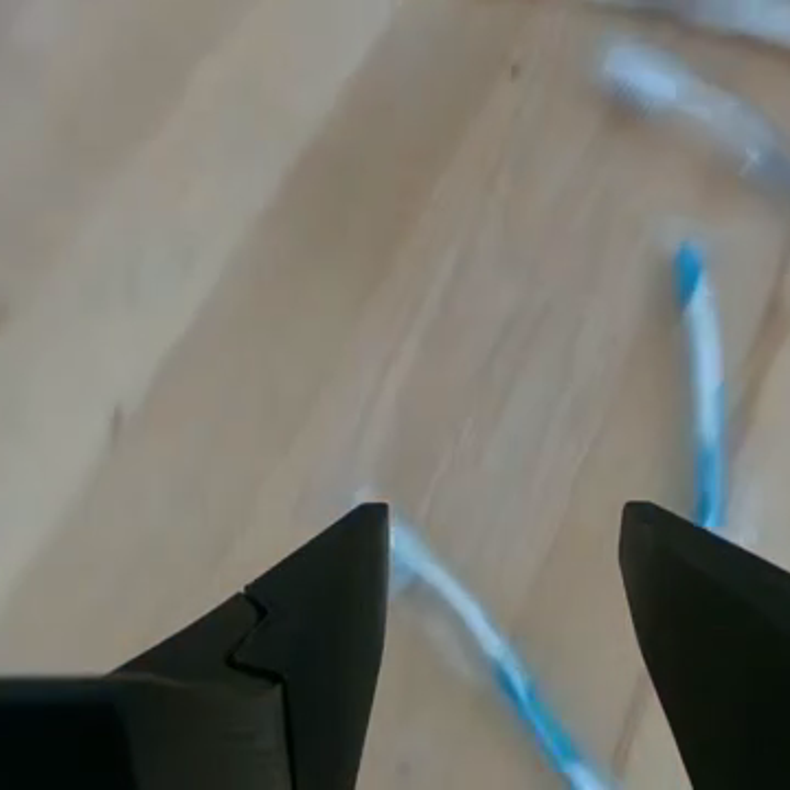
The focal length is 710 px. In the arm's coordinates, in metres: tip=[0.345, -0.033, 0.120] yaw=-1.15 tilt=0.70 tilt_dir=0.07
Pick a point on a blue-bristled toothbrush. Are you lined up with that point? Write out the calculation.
Blue-bristled toothbrush: at (418, 569)
Going straight down, the gripper lands at: (360, 573)
Offset right in the picture ≈ 0.018 m
Offset up in the picture ≈ 0.002 m
Picture right, in the arm's axes = (cos(yaw), sin(yaw)) = (cos(-1.15), sin(-1.15)) = (0.408, -0.913)
Picture up, in the arm's axes = (-sin(yaw), cos(yaw)) = (0.913, 0.408)
Move = offset right × picture right + offset up × picture up = 0.018 × (0.408, -0.913) + 0.002 × (0.913, 0.408) = (0.009, -0.016) m
Goal = tip + move = (0.345, -0.033) + (0.009, -0.016) = (0.354, -0.049) m
Length of the move = √(0.009² + (-0.016)²) = 0.018 m
Lined up (within 0.02 m)? 0.018 < 0.02, so yes
